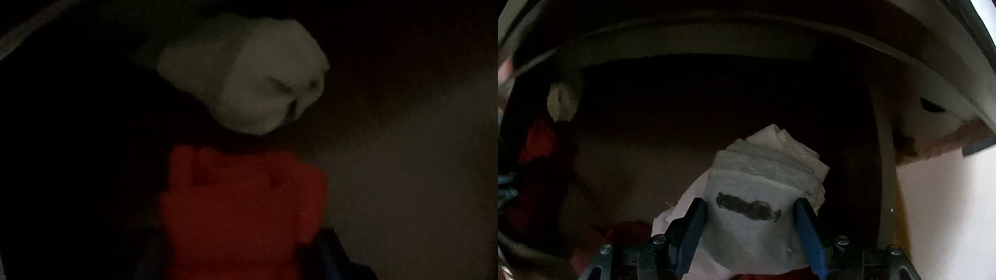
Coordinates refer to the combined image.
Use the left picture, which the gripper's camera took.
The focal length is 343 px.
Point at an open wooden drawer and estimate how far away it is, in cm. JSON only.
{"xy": [422, 127], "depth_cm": 15.6}
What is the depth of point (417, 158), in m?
0.153
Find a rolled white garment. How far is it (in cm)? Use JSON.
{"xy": [247, 72], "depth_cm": 13.2}
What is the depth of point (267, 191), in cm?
12.0
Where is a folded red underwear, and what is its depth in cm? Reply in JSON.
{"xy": [241, 247], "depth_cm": 11.2}
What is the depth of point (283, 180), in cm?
12.5
